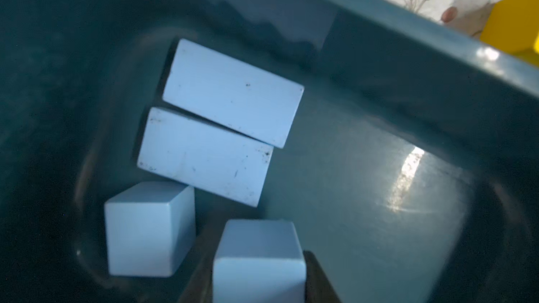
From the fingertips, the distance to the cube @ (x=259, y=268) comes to 0.9 in.
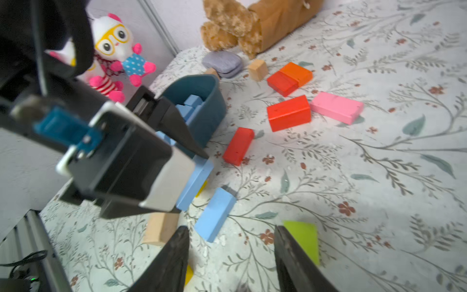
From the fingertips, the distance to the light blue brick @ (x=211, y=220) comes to 4.9 in.
